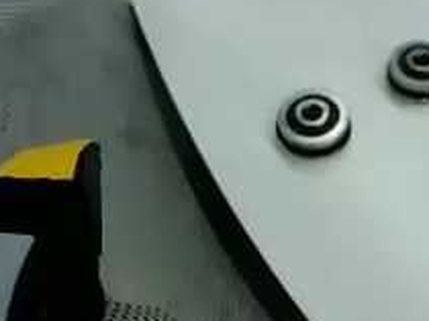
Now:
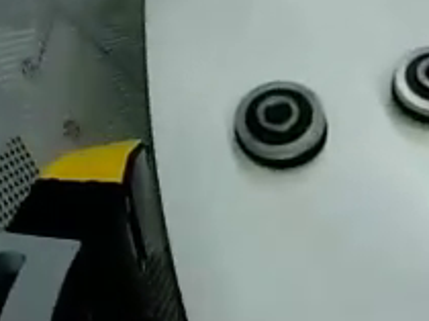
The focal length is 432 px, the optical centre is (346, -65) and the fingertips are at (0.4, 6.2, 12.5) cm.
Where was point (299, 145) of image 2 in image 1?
[334, 134]
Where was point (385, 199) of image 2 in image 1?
[408, 160]
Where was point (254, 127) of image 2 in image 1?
[296, 126]
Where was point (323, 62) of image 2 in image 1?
[326, 63]
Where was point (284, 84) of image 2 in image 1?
[310, 90]
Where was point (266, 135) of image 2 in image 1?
[307, 131]
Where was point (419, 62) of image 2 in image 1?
[407, 54]
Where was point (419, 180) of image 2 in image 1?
out of view
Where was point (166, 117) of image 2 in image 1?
[207, 131]
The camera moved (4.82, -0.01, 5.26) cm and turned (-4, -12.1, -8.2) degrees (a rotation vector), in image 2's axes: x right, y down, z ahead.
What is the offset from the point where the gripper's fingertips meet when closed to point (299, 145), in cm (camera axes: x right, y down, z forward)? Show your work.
Same point in image 1: (334, 134)
Lens distortion: large, but it mostly cancels out here
With the camera's turn undone = (334, 134) rotated by (4, 12.1, 8.2) degrees = (399, 103)
Parallax in x = 399 - 299 = 100 px
Pixels from centre = 399 - 346 = 53 px
Depth = (focal length * move right - pixels from centre * move ahead) / parallax = (432 * 4.82 - 53 * 5.26) / 100 = (2082.24 - 278.78) / 100 = 1803.46 / 100 = 18.0 cm
Right of the camera ~ -2.1 cm
Down from the camera ~ 9.5 cm
From the fingertips = (right, down, depth) - fingertips = (-2.1, 9.5, 18.0) - (0.4, 6.2, 12.5) = (-2.5, 3.3, 5.5) cm
Between the fingers? no
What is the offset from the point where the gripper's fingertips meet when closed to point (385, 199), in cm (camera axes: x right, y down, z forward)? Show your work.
Same point in image 1: (408, 160)
Lens distortion: large, but it mostly cancels out here
With the camera's turn undone = (408, 160) rotated by (4, 12.1, 8.2) degrees = (469, 145)
Parallax in x = 469 - 385 = 84 px
Pixels from centre = 469 - 346 = 123 px
Depth = (focal length * move right - pixels from centre * move ahead) / parallax = (432 * 4.82 - 123 * 5.26) / 84 = (2082.24 - 646.98) / 84 = 1435.26 / 84 = 17.1 cm
Right of the camera ~ 1.7 cm
Down from the camera ~ 12.1 cm
From the fingertips = (right, down, depth) - fingertips = (1.7, 12.1, 17.1) - (0.4, 6.2, 12.5) = (1.3, 5.9, 4.6) cm
Between the fingers? no
